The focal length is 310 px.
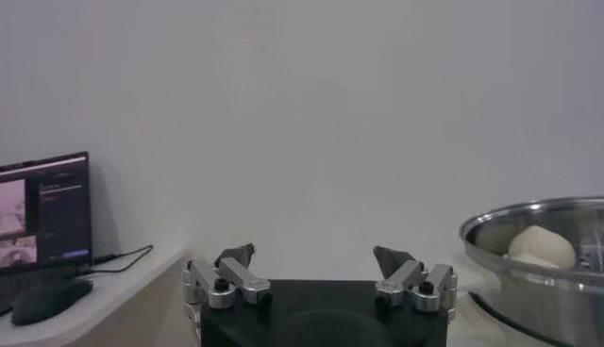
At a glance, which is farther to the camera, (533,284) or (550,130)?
(550,130)

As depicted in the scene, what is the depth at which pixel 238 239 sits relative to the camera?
27.86 inches

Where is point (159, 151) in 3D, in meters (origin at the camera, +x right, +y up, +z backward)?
(-0.329, 0.053, -0.708)

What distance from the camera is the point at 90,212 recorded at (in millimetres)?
693

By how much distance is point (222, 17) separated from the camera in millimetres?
680

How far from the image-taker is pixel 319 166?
2.252 ft

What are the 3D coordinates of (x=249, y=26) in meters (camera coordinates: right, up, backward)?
(-0.118, 0.323, -0.677)

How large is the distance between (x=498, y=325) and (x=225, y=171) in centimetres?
56.2

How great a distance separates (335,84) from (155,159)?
1.451 feet

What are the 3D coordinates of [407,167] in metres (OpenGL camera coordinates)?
(0.226, 0.016, -0.675)

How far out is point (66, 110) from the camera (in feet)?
2.359

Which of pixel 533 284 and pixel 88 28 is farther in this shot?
pixel 88 28

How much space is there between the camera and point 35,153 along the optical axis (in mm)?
732

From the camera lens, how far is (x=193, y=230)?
0.713m

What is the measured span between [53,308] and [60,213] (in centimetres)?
34.1

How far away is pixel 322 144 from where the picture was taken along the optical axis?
0.683 metres

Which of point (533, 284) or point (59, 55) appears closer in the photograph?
point (533, 284)

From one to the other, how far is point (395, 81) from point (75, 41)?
2.408 feet

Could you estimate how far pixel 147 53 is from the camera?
27.43 inches

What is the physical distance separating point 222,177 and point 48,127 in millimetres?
435

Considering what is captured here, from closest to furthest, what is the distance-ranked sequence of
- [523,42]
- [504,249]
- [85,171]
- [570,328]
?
[570,328] → [504,249] → [523,42] → [85,171]

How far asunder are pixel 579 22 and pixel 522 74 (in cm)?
14.9

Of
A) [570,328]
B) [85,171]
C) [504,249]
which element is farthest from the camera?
[85,171]
